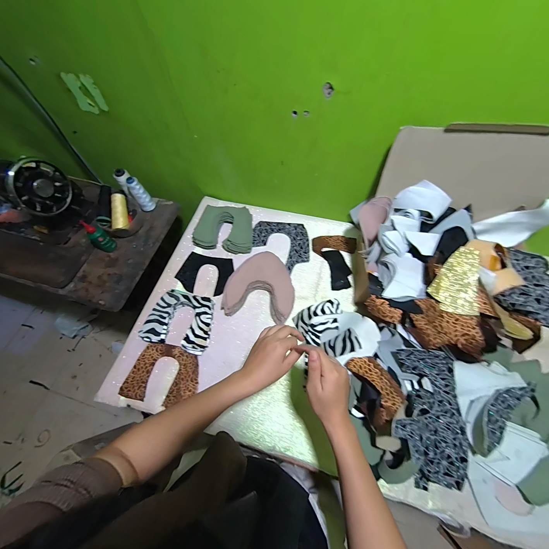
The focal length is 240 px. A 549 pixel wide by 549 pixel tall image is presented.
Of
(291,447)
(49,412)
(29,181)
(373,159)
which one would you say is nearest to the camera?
(291,447)

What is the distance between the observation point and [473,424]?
0.44 m

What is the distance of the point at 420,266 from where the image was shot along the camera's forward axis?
1.595 feet

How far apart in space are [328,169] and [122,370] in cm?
67.3

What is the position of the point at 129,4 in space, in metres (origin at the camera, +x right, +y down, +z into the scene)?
(-0.245, -0.457, 0.406)

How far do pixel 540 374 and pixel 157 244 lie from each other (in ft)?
3.14

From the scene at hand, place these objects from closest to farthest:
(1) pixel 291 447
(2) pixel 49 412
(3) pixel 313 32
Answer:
(3) pixel 313 32 < (1) pixel 291 447 < (2) pixel 49 412

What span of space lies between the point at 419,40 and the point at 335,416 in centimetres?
58.3

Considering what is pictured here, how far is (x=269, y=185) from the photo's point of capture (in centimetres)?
66.6

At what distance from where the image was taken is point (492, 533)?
0.40 metres

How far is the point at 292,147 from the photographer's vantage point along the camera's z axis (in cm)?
54.9

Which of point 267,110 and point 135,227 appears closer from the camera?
point 267,110

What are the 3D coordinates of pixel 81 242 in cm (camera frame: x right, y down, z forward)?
(-57.7, -9.5, 71.5)

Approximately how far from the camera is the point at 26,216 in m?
0.73

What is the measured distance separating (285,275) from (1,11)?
76.7cm

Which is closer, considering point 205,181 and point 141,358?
point 141,358

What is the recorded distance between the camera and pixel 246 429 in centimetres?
49.2

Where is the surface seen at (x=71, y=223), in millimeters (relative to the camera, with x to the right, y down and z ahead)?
(-607, -151, 715)

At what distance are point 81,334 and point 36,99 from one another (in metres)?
1.13

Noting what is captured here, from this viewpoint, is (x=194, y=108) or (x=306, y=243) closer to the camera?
(x=194, y=108)

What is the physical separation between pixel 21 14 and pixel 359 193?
0.79 m

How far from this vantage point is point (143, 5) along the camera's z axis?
1.312 feet

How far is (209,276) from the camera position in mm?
646
